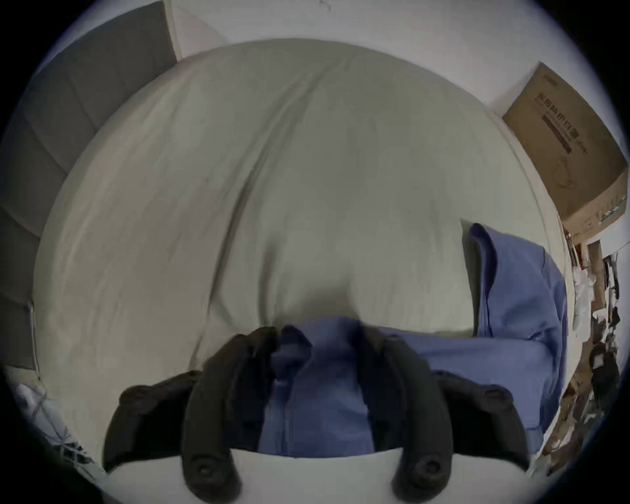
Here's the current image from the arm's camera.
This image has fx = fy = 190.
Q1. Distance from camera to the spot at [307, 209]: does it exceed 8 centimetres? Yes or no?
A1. yes

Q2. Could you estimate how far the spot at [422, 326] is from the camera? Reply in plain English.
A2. In camera coordinates, the spot at [422, 326] has a depth of 9.6 centimetres.

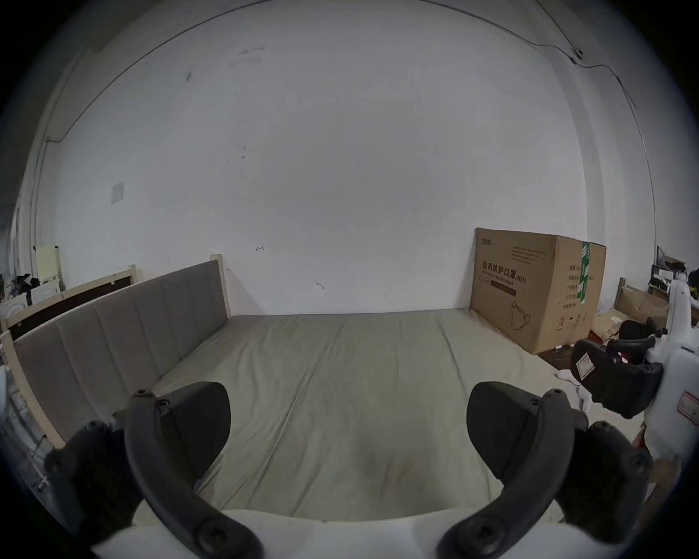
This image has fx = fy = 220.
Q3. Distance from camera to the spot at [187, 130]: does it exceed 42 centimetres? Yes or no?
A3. yes

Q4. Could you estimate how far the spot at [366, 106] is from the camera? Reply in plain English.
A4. In camera coordinates, the spot at [366, 106] has a depth of 94.3 centimetres.

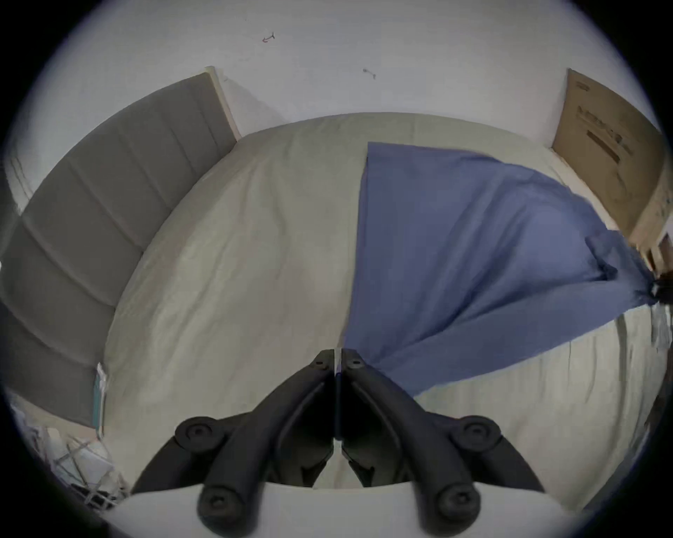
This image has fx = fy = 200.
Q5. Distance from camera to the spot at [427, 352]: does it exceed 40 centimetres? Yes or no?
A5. no

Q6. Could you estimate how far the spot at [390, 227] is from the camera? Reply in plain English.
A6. In camera coordinates, the spot at [390, 227] has a depth of 24.3 centimetres.

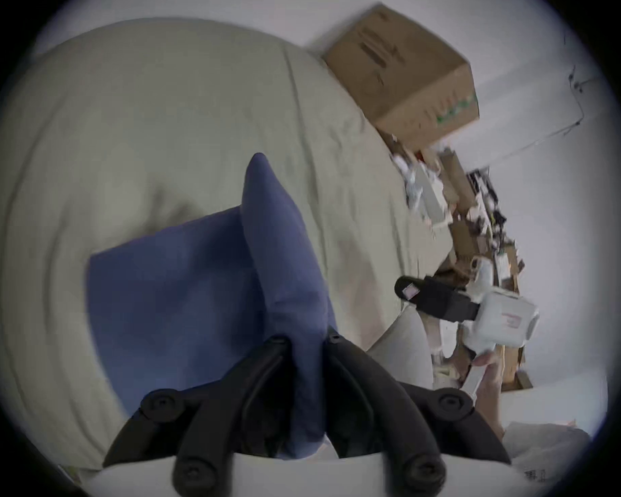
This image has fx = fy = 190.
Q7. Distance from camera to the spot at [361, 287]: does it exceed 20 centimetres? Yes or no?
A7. yes

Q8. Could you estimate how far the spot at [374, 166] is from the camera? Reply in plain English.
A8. In camera coordinates, the spot at [374, 166] has a depth of 47.8 centimetres.

